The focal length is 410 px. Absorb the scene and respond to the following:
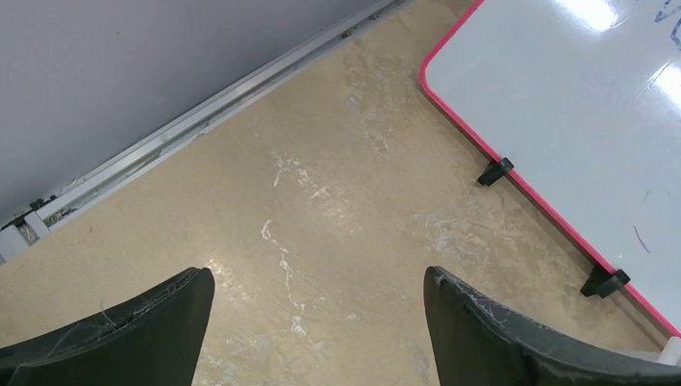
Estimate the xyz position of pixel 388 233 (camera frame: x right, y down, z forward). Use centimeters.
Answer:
(4.5, 3.9, 39.3)

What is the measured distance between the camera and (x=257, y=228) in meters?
0.370

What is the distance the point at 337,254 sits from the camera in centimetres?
37.7

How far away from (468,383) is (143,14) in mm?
320

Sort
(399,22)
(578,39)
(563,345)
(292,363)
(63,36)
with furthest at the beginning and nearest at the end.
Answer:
(399,22)
(578,39)
(292,363)
(63,36)
(563,345)

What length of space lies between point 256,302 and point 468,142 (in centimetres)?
27.2

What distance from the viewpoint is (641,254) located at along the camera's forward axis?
380mm

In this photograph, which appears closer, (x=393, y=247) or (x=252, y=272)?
(x=252, y=272)

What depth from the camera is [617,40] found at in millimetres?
358

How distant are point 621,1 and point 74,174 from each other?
50.7 centimetres

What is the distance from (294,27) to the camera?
44.7 cm

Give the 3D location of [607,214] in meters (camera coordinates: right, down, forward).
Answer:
(0.250, 0.020, 0.384)

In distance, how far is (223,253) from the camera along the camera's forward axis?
35.7 cm

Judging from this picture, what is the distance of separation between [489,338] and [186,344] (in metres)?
0.085

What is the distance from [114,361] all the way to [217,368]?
27.4 cm

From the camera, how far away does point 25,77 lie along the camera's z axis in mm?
273

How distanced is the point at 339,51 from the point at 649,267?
36.9 centimetres

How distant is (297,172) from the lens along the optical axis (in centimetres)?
39.4

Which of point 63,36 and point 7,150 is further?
point 7,150

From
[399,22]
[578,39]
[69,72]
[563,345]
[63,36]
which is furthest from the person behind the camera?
[399,22]

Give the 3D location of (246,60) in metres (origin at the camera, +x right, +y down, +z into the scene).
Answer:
(-0.098, -0.138, 0.435)

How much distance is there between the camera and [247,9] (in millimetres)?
374

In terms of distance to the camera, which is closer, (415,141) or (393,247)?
(393,247)
